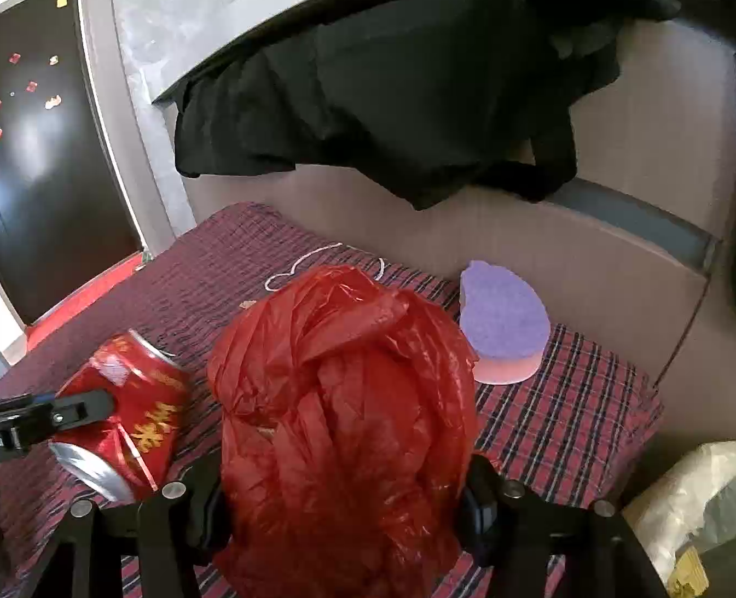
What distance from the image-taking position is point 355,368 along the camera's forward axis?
0.246 feet

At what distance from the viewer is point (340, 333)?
0.078 metres

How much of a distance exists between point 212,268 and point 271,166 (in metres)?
0.152

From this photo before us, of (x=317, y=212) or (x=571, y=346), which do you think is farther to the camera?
(x=317, y=212)

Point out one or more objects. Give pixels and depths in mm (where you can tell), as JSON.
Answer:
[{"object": "crumpled red plastic bag", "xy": [345, 429], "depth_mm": 68}, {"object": "pale plastic bag", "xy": [710, 506]}]

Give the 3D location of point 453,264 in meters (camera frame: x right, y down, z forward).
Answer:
(0.079, -0.033, 0.303)

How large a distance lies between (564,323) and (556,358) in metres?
0.040

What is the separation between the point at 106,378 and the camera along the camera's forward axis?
145 millimetres

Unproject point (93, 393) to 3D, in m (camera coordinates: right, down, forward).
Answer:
(-0.154, 0.049, 0.137)

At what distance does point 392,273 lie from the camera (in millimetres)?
330

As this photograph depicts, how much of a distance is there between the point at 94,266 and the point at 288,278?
2100 mm

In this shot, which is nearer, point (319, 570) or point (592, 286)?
point (319, 570)

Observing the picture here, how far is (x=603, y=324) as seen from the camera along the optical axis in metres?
0.215

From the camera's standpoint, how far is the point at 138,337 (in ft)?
0.544

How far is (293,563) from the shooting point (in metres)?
0.060

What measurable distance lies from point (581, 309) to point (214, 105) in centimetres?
49.7

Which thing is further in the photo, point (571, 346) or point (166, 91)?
point (166, 91)

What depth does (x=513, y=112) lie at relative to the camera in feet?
0.490
